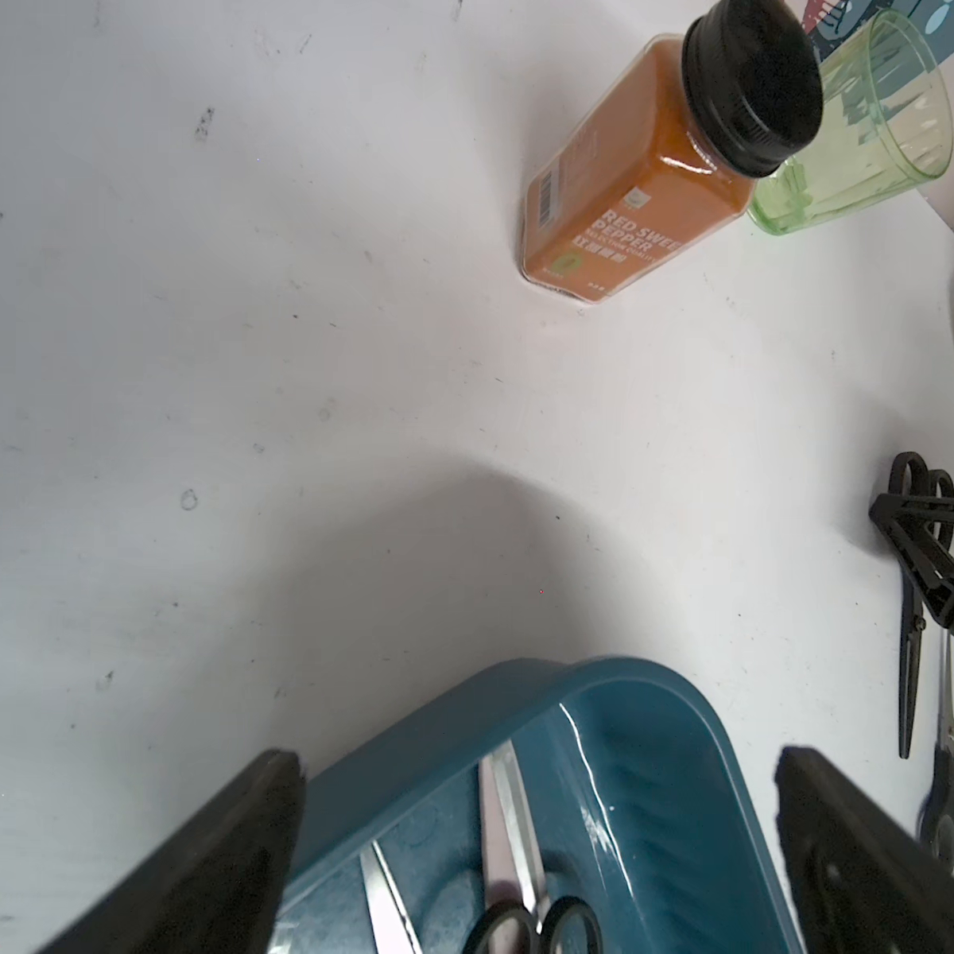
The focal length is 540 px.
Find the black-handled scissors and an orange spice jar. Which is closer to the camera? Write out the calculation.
Black-handled scissors: pixel (918, 478), depth ≈ 34.8 cm
Orange spice jar: pixel (706, 114), depth ≈ 14.3 cm
Depths: 14.3 < 34.8
Closer: orange spice jar
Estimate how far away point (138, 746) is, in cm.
14.6
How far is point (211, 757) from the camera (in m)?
0.154
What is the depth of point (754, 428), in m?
0.288
